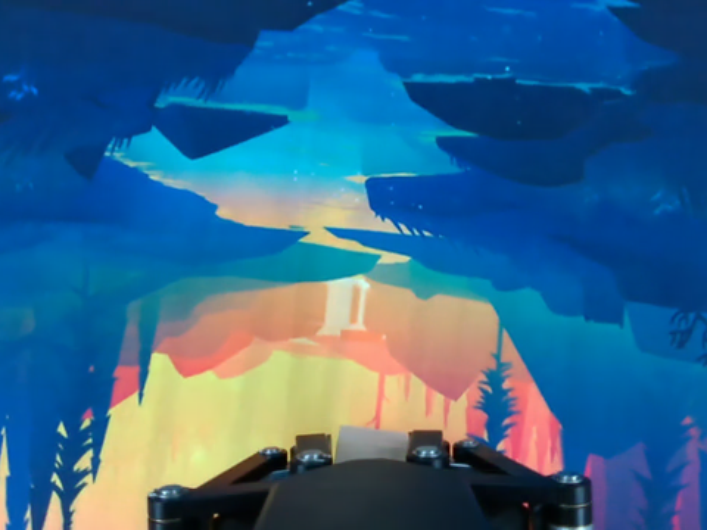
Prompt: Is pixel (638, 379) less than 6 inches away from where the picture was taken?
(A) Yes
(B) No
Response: B

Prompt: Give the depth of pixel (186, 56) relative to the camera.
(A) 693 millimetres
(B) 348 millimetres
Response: B

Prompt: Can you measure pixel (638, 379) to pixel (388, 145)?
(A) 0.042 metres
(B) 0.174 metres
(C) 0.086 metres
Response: B

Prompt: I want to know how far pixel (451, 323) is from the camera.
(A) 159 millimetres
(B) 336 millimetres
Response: B

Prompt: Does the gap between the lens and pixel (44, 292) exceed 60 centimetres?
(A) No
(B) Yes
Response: A

